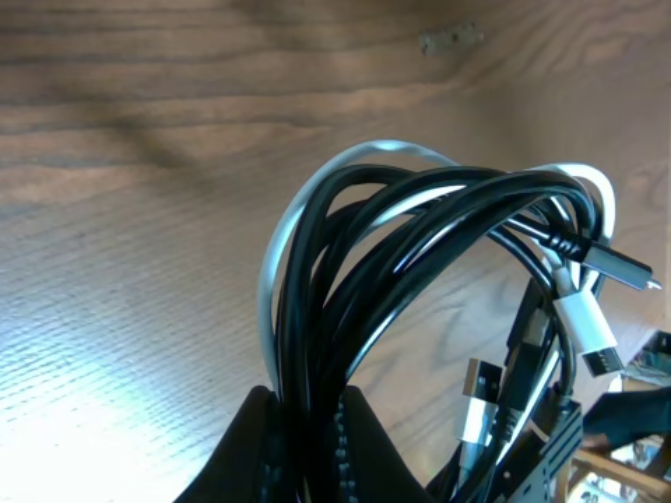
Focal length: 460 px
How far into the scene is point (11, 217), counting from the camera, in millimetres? 187 millimetres
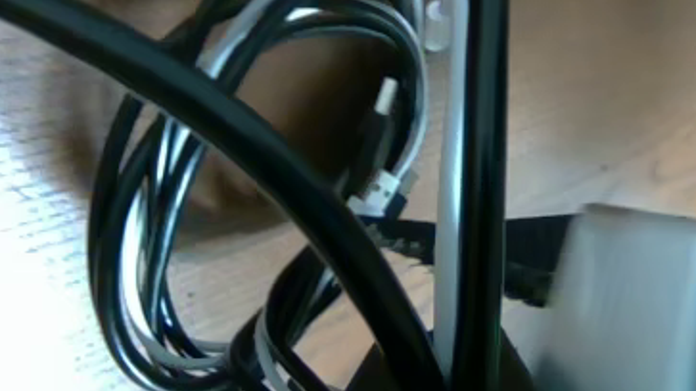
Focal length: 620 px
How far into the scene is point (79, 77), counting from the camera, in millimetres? 155 millimetres
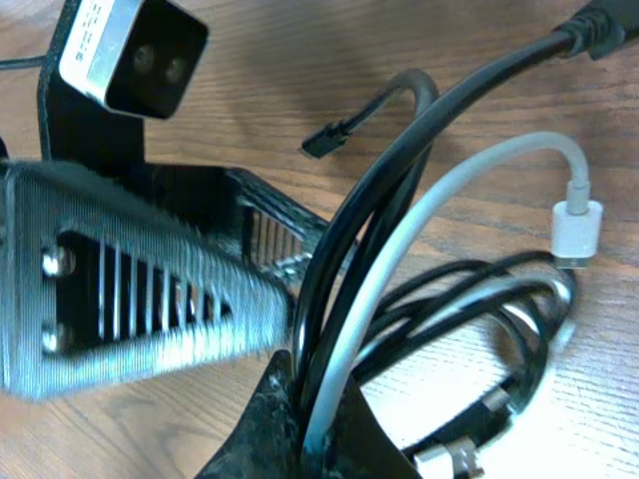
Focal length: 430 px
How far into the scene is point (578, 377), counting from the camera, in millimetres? 221 millimetres
